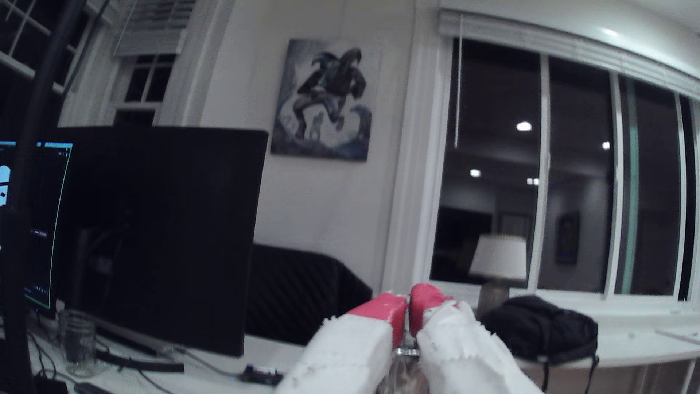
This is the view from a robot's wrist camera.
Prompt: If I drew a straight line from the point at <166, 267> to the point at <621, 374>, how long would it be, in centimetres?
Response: 134.7 centimetres.

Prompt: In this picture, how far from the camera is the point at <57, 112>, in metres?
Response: 1.606 metres.

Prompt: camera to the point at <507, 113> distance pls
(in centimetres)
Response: 198.2 centimetres.

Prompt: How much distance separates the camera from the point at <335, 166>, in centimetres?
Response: 193.9 centimetres.

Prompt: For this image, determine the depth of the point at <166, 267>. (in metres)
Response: 0.657 metres.

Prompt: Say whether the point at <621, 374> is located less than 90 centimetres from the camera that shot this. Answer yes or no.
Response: No.

